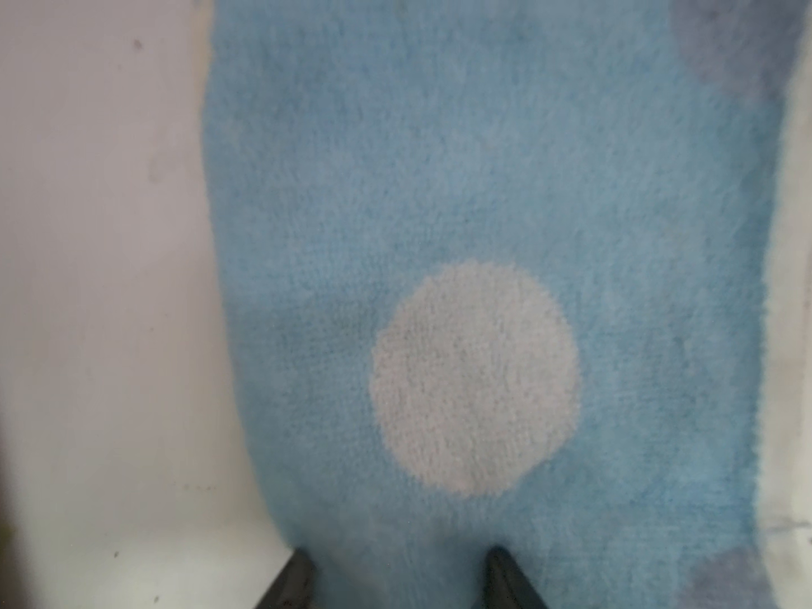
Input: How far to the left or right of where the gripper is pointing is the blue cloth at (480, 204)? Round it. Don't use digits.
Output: Two centimetres right
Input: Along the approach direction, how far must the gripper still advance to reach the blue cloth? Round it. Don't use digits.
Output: Three centimetres
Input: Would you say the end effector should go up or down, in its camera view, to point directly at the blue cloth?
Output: Up
